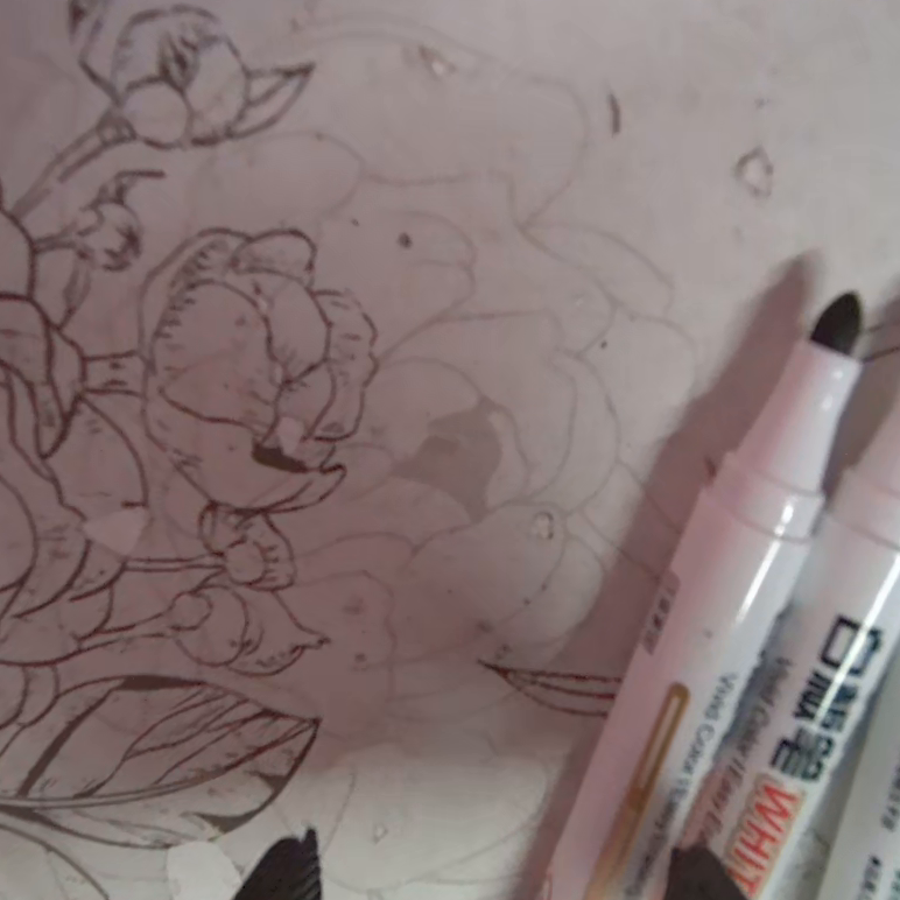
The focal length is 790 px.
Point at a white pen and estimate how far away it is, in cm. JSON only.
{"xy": [747, 533], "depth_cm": 9.5}
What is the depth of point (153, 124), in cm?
8.5
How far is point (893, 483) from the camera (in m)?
0.09
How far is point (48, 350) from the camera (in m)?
0.09
